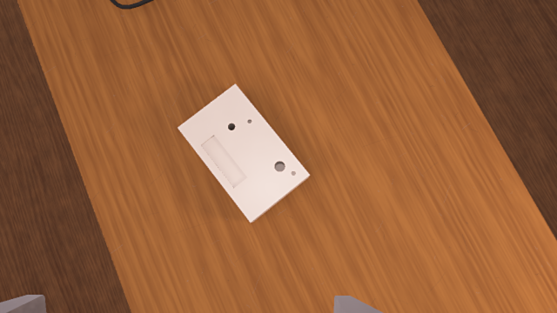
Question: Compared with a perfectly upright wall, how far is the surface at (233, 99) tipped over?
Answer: 90 degrees

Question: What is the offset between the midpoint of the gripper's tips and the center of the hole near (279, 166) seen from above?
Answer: 0.08 m

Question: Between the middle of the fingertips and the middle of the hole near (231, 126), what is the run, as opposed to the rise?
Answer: 0.13 m

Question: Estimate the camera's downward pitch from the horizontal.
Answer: 81 degrees

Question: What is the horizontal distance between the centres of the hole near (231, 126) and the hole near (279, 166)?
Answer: 0.07 m

